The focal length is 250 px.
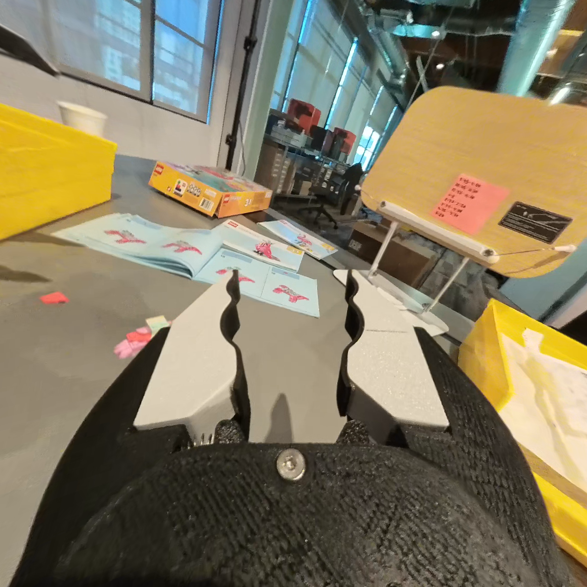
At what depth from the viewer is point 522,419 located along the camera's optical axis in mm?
238

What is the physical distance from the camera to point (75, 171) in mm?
365

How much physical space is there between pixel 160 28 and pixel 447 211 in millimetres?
3520

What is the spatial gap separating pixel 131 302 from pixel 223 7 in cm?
393.4

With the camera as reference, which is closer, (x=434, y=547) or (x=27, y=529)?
(x=434, y=547)

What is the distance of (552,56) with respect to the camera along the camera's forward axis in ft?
11.450

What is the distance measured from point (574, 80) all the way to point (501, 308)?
4.409 meters

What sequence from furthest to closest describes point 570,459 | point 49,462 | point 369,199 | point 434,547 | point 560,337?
point 369,199, point 560,337, point 570,459, point 49,462, point 434,547

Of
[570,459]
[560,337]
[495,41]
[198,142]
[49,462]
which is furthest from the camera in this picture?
[495,41]

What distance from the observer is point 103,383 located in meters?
0.200

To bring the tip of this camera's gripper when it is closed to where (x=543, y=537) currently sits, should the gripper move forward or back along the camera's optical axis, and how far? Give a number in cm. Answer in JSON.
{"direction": "back", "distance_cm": 10.9}

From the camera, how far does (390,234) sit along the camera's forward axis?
1.685ft

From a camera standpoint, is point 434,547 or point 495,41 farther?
point 495,41

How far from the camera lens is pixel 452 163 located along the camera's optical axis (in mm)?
421

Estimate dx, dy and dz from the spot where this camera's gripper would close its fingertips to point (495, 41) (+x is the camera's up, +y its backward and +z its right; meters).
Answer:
(3.747, -3.525, 3.017)

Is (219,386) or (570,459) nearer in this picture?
(219,386)

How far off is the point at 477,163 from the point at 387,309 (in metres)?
0.455

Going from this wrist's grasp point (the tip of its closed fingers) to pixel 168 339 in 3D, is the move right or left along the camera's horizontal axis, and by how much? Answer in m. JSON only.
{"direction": "left", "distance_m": 0.044}

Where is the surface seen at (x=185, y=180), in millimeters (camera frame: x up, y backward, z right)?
(260, -568, -249)

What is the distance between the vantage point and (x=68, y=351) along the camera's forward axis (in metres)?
0.213

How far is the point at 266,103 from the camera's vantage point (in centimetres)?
322.4

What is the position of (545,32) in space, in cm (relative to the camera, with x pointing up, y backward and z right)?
(293.1, -277.0, 283.5)

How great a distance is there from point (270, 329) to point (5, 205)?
34.1 centimetres

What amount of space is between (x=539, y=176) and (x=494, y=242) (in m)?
0.106

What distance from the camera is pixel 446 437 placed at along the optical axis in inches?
2.30

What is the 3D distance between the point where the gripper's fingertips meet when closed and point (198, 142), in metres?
3.809

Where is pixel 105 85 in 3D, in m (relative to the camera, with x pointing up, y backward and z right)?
(1.935, -2.293, -1.750)
